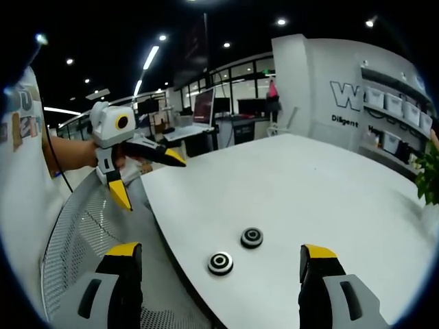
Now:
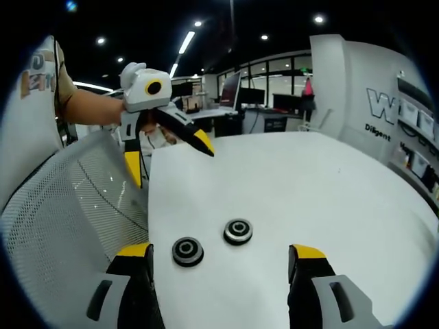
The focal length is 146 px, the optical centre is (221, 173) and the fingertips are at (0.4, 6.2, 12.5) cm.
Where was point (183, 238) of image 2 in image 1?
[214, 253]
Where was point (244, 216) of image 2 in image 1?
[250, 224]
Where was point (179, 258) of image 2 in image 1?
[215, 269]
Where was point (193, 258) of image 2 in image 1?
[226, 267]
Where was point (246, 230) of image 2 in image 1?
[258, 236]
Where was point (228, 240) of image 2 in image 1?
[246, 245]
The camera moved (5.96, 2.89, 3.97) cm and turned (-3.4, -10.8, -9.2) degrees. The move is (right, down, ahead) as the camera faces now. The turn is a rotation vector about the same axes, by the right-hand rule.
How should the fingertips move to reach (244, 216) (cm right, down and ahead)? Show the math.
In image 1: (250, 224)
Lens distortion: small
Corrected for the turn = (250, 224) rotated by (3.4, 10.8, 9.2) degrees = (271, 223)
Parallax in x = 271 - 244 = 27 px
Pixels from centre = 271 - 221 = 50 px
Depth = (focal length * move right - pixels from centre * move ahead) / parallax = (146 * 5.96 - 50 * 3.97) / 27 = (870.16 - 198.5) / 27 = 671.66 / 27 = 24.9 cm
Right of the camera ~ 4.1 cm
Down from the camera ~ 7.6 cm
From the fingertips = (right, down, depth) - fingertips = (4.1, 7.6, 24.9) - (0.4, 6.2, 12.5) = (3.7, 1.4, 12.4) cm
Would closing now pinch that exact spot? no
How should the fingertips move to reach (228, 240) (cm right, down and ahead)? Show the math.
In image 1: (246, 245)
Lens distortion: small
Corrected for the turn = (246, 245) rotated by (3.4, 10.8, 9.2) degrees = (263, 243)
Parallax in x = 263 - 228 = 35 px
Pixels from centre = 263 - 221 = 42 px
Depth = (focal length * move right - pixels from centre * move ahead) / parallax = (146 * 5.96 - 42 * 3.97) / 35 = (870.16 - 166.74) / 35 = 703.42 / 35 = 20.1 cm
Right of the camera ~ 1.1 cm
Down from the camera ~ 9.9 cm
From the fingertips = (right, down, depth) - fingertips = (1.1, 9.9, 20.1) - (0.4, 6.2, 12.5) = (0.7, 3.7, 7.6) cm
Would closing now pinch that exact spot? no
